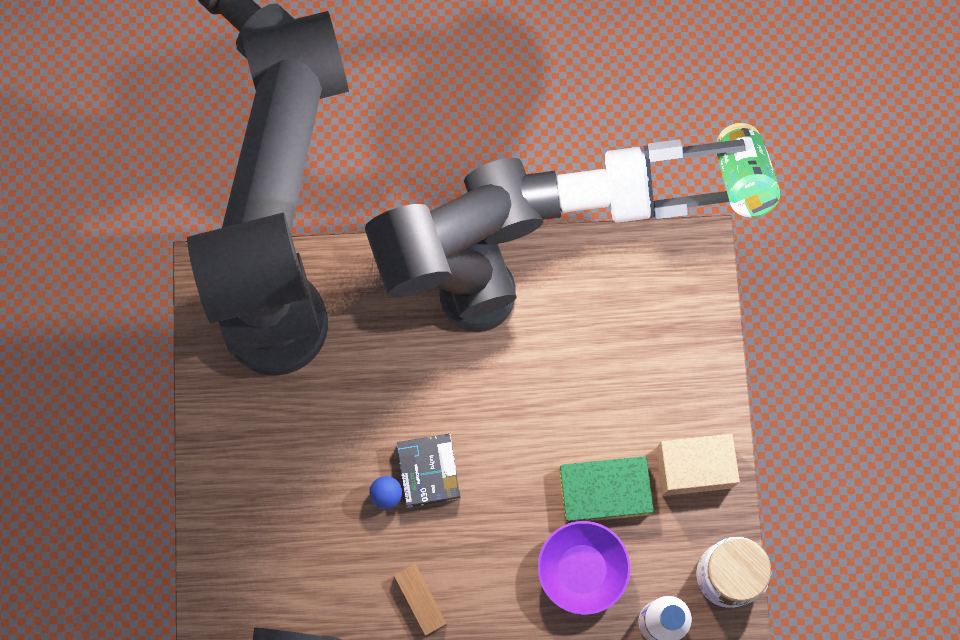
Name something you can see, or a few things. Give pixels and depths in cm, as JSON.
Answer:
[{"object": "ball", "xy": [385, 492], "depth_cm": 203.6}, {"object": "jar", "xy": [748, 172], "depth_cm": 191.5}]

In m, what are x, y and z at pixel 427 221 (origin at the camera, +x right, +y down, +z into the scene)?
(-0.060, -0.113, 1.808)

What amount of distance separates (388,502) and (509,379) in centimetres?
23.5

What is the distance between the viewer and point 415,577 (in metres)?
2.04

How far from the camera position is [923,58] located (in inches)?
114.58

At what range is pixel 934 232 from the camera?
2.83 metres

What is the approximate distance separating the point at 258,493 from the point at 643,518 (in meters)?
0.51

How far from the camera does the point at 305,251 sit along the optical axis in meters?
2.15

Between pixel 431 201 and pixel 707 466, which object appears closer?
pixel 707 466

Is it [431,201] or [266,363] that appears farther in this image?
[431,201]

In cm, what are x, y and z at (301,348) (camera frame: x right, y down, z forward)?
(-23.7, 3.8, 208.7)

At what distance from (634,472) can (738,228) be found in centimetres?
89.7

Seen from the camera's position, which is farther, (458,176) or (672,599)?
(458,176)

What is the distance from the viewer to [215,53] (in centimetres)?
290.4

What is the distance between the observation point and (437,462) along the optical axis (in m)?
2.06

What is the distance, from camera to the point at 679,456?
2028 millimetres

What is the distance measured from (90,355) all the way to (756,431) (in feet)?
3.86

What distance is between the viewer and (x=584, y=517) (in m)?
2.04
